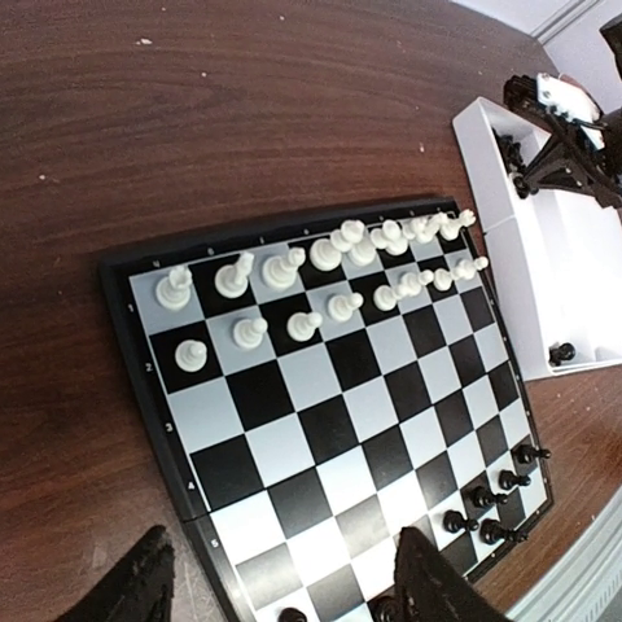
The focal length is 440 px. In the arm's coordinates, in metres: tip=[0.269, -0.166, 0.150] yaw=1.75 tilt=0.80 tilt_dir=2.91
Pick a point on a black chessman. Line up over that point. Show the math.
Black chessman: pixel (493, 530)
Going straight down, the gripper lands at: (190, 496)
Offset right in the image ≈ 0.209 m
Offset up in the image ≈ -0.041 m
Image right, in the arm's axes = (cos(yaw), sin(yaw)) = (cos(1.75), sin(1.75)) = (-0.178, 0.984)
Image up, in the arm's axes = (-sin(yaw), cos(yaw)) = (-0.984, -0.178)
Move = offset right × image right + offset up × image up = 0.209 × (-0.178, 0.984) + (-0.041) × (-0.984, -0.178) = (0.003, 0.213) m
Target = tip + move = (0.269, -0.166) + (0.003, 0.213) = (0.272, 0.047) m
Distance to move = √(0.003² + 0.213²) = 0.213 m
Lined up before the move (within 0.02 m)? 0.213 ≥ 0.02, so no
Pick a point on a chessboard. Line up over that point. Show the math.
Chessboard: pixel (349, 433)
Going straight down, the gripper lands at: (190, 496)
Offset right in the image ≈ 0.092 m
Offset up in the image ≈ 0.034 m
Image right, in the arm's axes = (cos(yaw), sin(yaw)) = (cos(1.75), sin(1.75)) = (-0.178, 0.984)
Image up, in the arm's axes = (-sin(yaw), cos(yaw)) = (-0.984, -0.178)
Move = offset right × image right + offset up × image up = 0.092 × (-0.178, 0.984) + 0.034 × (-0.984, -0.178) = (-0.050, 0.084) m
Target = tip + move = (0.269, -0.166) + (-0.050, 0.084) = (0.219, -0.082) m
Distance to move = √((-0.050)² + 0.084²) = 0.098 m
Lined up before the move (within 0.02 m)? 0.098 ≥ 0.02, so no
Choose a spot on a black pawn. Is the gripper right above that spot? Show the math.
Black pawn: pixel (509, 478)
Going straight down, the gripper lands at: (190, 496)
Offset right in the image ≈ 0.231 m
Offset up in the image ≈ -0.005 m, ignoring height (the point only appears above the landing spot because of the viewpoint)
Image right, in the arm's axes = (cos(yaw), sin(yaw)) = (cos(1.75), sin(1.75)) = (-0.178, 0.984)
Image up, in the arm's axes = (-sin(yaw), cos(yaw)) = (-0.984, -0.178)
Move = offset right × image right + offset up × image up = 0.231 × (-0.178, 0.984) + (-0.005) × (-0.984, -0.178) = (-0.036, 0.228) m
Target = tip + move = (0.269, -0.166) + (-0.036, 0.228) = (0.233, 0.062) m
Distance to move = √((-0.036)² + 0.228²) = 0.231 m
Lined up (within 0.02 m)? 0.231 ≥ 0.02, so no
